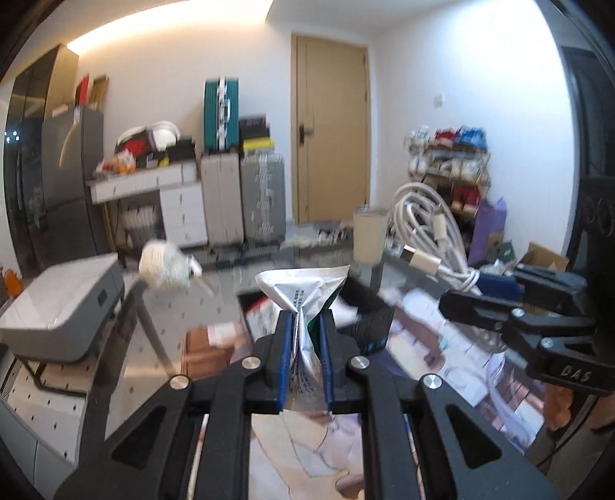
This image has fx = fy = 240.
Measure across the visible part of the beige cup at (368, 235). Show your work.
Real span ≈ 7.4 cm
Edges: (353, 235), (385, 235)
Apparent span = 385 - 353 = 32 px
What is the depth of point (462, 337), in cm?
30.1
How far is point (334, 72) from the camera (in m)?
1.937
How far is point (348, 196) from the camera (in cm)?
256.2
